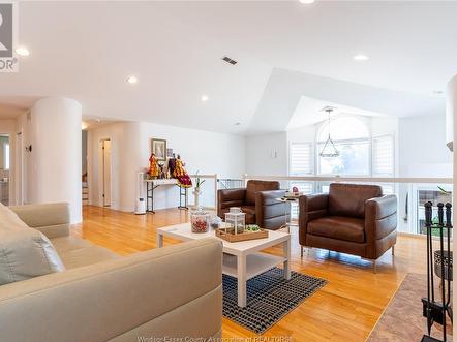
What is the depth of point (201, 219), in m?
2.604
